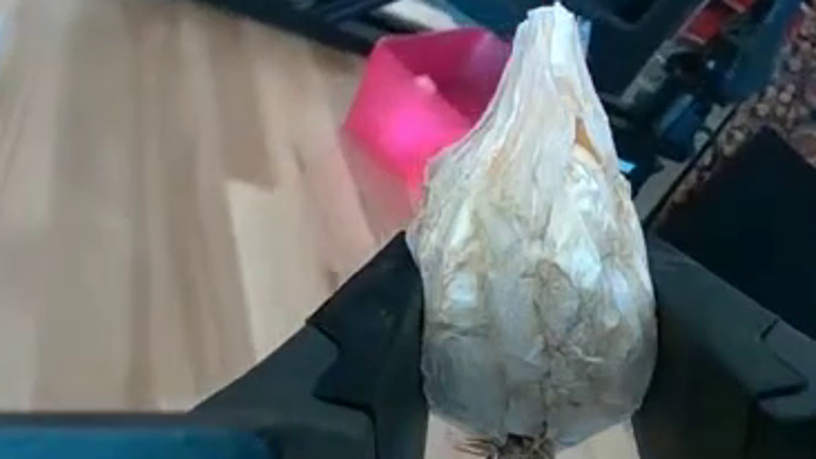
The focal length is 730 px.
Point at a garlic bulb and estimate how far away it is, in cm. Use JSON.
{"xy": [525, 235], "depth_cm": 8.7}
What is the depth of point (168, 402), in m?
0.279
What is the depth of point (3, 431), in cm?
3.4
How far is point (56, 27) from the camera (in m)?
0.427
